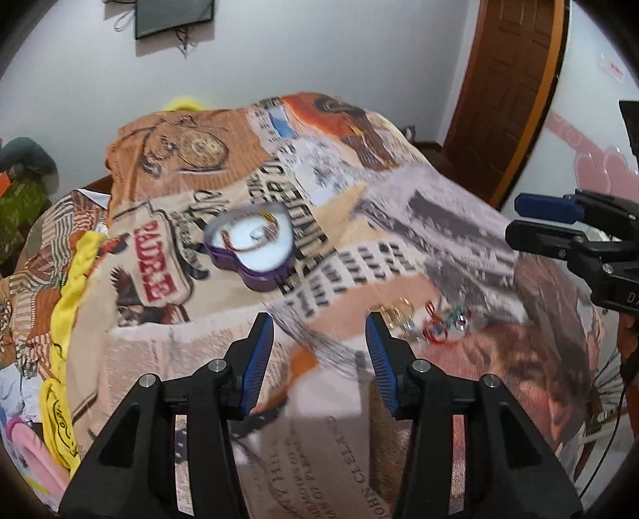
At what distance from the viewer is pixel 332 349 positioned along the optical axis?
16.5 cm

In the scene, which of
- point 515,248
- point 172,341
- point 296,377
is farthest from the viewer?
point 172,341

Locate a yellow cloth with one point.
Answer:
[72, 288]

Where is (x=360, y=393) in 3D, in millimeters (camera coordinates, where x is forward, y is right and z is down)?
(137, 25, 86)

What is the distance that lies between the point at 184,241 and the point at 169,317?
9.9cm

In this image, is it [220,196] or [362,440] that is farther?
[220,196]

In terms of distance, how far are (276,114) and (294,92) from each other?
772 millimetres

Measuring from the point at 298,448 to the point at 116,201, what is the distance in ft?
1.726

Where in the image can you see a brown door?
(507, 80)

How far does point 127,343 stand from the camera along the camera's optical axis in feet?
0.563

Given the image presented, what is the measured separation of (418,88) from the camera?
4.773 ft

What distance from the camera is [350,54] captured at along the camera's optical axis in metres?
1.111

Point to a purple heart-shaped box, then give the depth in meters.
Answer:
(252, 244), 0.248 meters

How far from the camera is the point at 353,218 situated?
0.265 meters

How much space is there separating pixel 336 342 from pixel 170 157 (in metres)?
0.489

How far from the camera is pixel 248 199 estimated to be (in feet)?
1.038

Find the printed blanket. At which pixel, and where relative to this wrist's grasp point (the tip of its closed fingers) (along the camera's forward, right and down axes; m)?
(399, 248), offset (0.109, 0.081, -0.044)

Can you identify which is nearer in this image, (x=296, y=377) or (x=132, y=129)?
(x=296, y=377)

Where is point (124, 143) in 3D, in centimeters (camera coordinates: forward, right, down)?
(37.0, -43.5, -25.3)

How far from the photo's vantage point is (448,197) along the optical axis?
0.350 metres

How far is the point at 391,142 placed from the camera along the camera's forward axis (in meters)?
0.575
